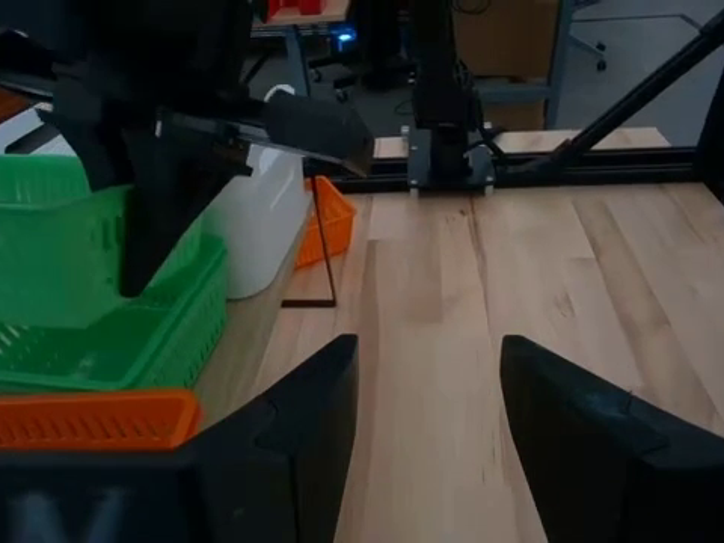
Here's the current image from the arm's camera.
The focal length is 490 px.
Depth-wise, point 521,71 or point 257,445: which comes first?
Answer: point 257,445
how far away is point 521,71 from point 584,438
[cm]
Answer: 259.4
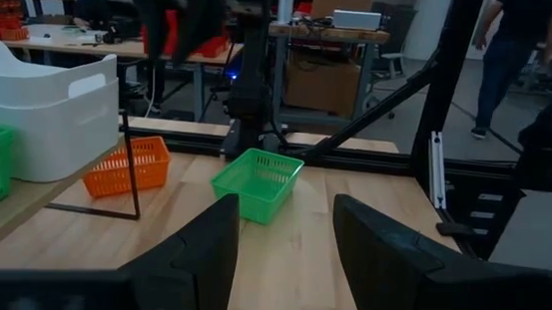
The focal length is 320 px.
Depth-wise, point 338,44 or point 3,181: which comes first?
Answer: point 3,181
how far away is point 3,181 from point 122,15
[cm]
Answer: 20.0
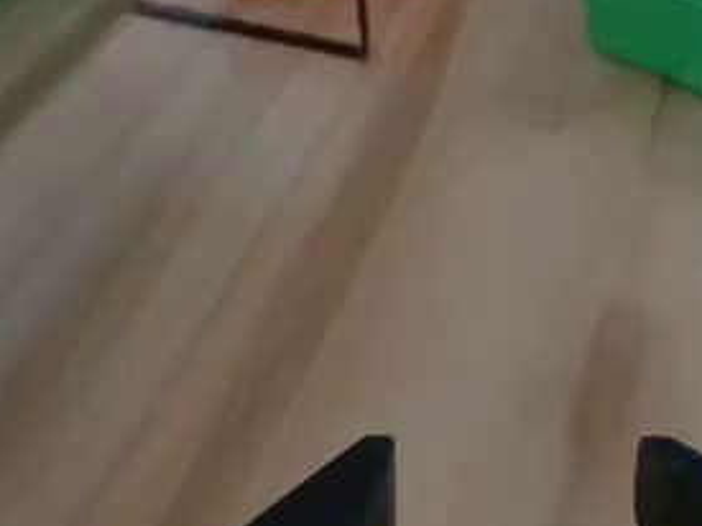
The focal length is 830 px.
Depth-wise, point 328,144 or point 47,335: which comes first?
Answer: point 47,335
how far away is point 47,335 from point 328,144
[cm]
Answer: 16.9
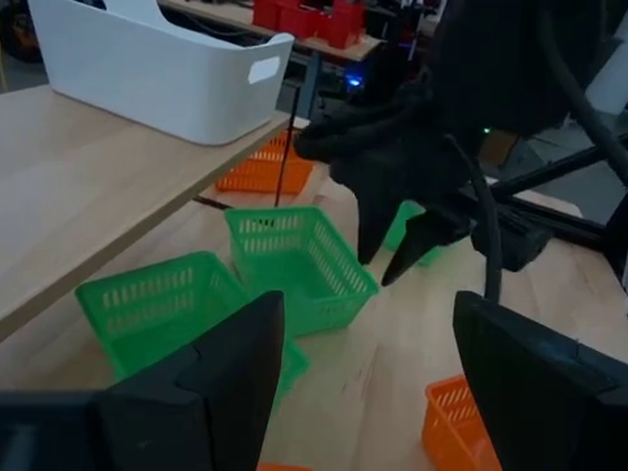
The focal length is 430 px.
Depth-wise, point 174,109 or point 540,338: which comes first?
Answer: point 540,338
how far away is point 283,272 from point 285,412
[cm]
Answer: 17.6
